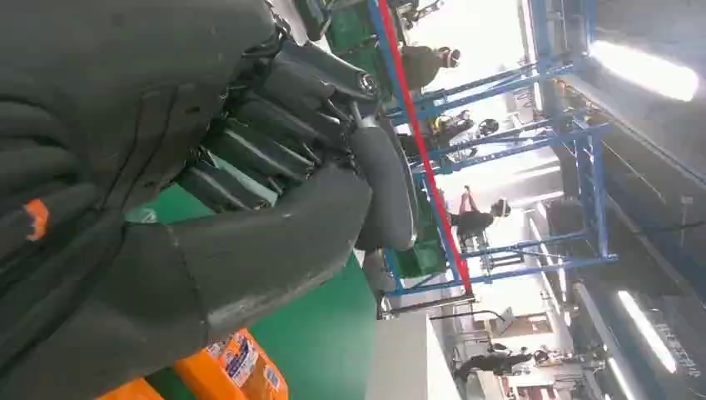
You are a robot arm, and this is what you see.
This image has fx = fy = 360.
[request] Which would the camera see as farther away: the point at <175, 383> or the point at <271, 322>?
[reply] the point at <271, 322>
